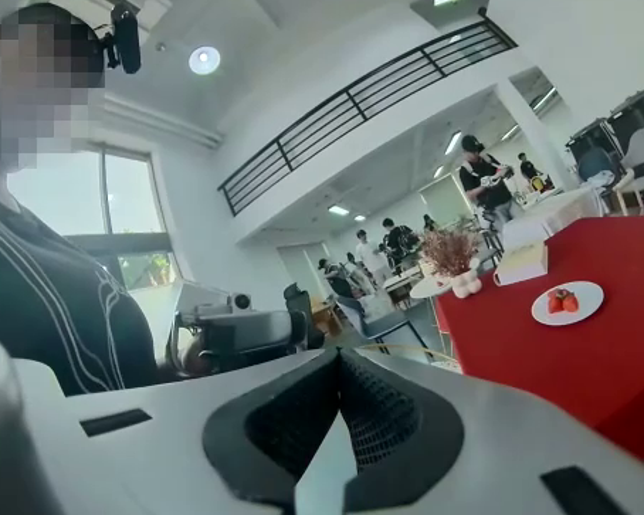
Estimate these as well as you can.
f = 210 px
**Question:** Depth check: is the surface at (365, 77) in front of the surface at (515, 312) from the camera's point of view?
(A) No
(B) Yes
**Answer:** (A) No

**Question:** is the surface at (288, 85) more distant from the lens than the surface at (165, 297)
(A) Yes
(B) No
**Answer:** (A) Yes

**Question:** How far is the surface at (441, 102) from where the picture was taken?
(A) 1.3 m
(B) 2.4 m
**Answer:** (B) 2.4 m

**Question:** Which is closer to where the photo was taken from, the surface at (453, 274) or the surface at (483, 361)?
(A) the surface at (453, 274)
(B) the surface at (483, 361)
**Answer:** (B) the surface at (483, 361)

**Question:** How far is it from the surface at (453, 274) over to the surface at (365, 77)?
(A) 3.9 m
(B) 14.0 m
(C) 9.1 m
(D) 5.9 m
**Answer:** (A) 3.9 m

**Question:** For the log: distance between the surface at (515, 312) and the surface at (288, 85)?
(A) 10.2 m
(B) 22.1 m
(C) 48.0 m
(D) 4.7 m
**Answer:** (D) 4.7 m

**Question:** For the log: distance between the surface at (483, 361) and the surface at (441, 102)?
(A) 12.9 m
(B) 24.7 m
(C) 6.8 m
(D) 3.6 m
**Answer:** (D) 3.6 m

